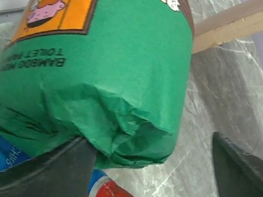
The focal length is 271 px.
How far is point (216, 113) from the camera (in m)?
0.396
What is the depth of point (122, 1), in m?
0.142
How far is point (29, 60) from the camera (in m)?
0.133
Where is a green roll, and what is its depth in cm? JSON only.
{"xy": [95, 62], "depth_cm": 12.7}
